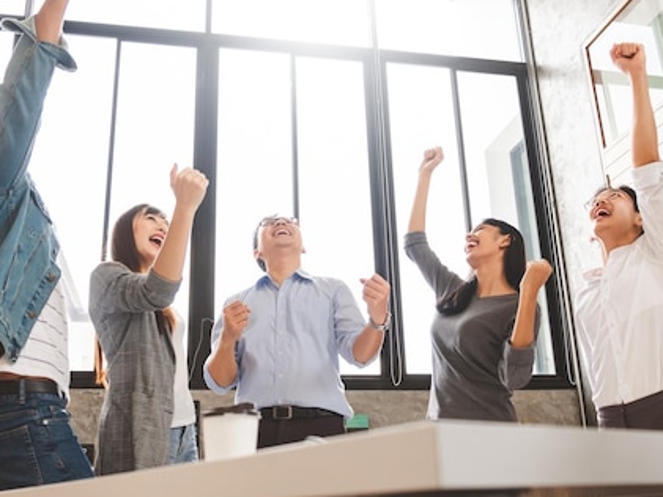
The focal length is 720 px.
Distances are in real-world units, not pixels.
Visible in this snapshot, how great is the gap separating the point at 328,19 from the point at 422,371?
98.9 inches

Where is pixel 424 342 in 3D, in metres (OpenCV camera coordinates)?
(0.56, 0.57, 4.36)

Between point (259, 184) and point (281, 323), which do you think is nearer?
point (281, 323)

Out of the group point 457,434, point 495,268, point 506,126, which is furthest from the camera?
point 506,126

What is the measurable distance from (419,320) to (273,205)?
1.14 m

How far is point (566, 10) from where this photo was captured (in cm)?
470

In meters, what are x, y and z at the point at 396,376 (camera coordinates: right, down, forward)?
(0.38, 0.75, 4.21)

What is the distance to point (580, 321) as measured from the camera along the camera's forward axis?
2049 millimetres

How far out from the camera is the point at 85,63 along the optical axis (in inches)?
176

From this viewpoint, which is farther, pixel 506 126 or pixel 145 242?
pixel 506 126

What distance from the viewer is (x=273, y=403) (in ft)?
5.88

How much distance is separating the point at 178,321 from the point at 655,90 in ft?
10.1

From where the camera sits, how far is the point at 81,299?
405 centimetres

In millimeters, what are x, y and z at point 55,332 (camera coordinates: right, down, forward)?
(-500, 153, 1293)

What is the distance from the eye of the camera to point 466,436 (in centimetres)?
31

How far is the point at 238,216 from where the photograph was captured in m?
4.37

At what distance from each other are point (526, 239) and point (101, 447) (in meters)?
3.79

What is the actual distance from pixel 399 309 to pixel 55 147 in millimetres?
2261

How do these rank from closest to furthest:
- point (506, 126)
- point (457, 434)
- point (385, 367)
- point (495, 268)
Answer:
point (457, 434) → point (495, 268) → point (385, 367) → point (506, 126)

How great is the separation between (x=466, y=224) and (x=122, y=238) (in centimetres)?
326

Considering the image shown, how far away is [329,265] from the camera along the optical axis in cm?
438

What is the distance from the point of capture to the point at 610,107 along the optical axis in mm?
4221

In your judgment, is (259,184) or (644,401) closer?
(644,401)
